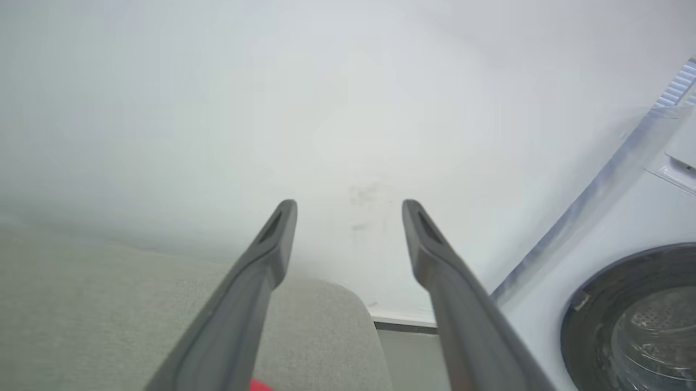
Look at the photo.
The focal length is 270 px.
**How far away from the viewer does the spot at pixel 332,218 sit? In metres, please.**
0.582 metres

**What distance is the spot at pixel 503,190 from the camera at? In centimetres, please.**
58.3 centimetres

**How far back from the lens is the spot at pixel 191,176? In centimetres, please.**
50.9 centimetres

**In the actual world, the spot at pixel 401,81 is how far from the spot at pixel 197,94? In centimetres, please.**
34.7 centimetres

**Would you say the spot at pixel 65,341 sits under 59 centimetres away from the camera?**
Yes

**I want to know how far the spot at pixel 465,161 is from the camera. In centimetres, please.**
54.2 centimetres

